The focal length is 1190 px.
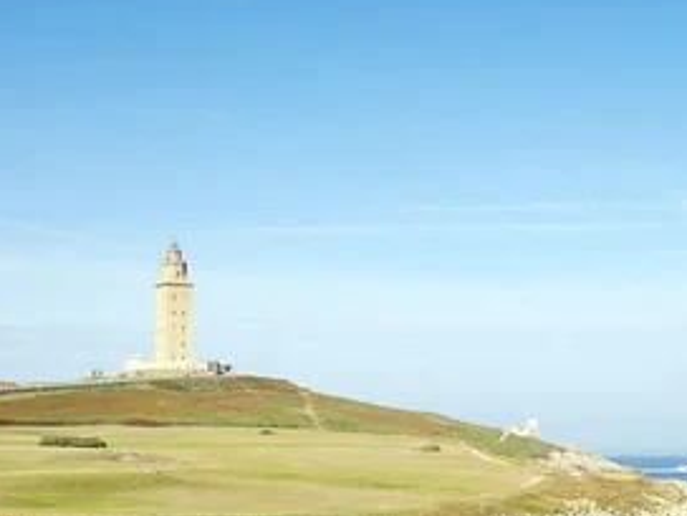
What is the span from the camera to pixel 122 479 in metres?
78.3

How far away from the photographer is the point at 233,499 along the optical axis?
7587 centimetres

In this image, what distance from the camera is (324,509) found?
7427 cm

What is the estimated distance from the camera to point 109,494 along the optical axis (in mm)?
73235

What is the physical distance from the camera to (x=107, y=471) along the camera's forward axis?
8054 centimetres

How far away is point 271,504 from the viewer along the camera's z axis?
75.0m

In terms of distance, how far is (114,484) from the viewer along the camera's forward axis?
7659cm
